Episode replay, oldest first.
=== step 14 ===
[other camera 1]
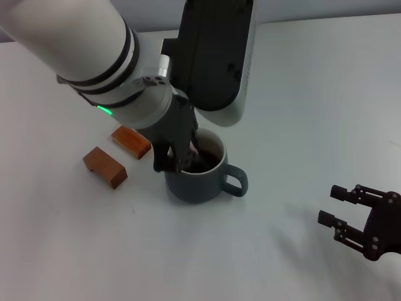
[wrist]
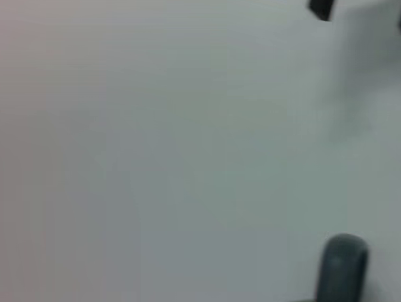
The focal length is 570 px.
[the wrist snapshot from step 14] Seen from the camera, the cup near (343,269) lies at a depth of 24.8 cm.
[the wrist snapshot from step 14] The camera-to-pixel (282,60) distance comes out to 35.6 cm.
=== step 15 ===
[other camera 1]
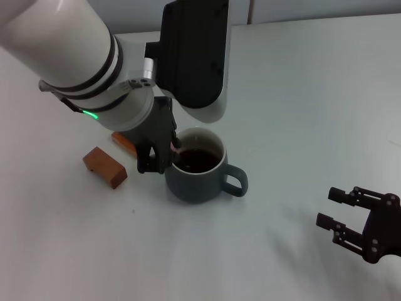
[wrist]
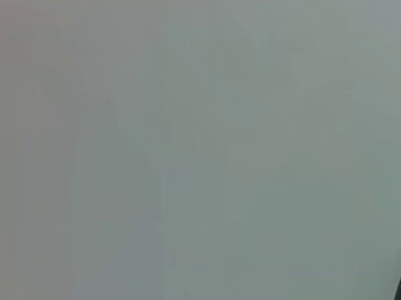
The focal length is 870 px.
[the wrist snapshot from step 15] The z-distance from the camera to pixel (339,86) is 33.6 cm.
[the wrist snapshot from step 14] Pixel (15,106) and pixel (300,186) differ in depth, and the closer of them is pixel (300,186).
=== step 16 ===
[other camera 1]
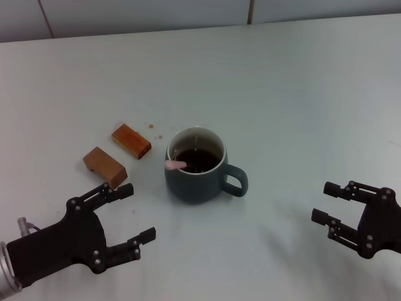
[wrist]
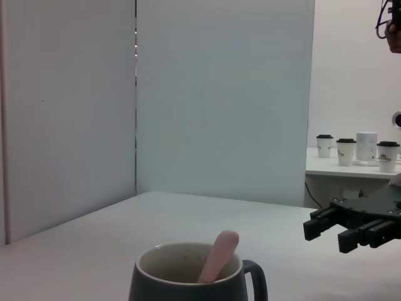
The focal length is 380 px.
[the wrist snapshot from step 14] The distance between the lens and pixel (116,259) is 36.0 cm.
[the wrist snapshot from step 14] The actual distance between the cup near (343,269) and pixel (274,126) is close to 12.1 cm.
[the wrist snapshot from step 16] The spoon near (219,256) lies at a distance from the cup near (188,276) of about 7.5 cm.
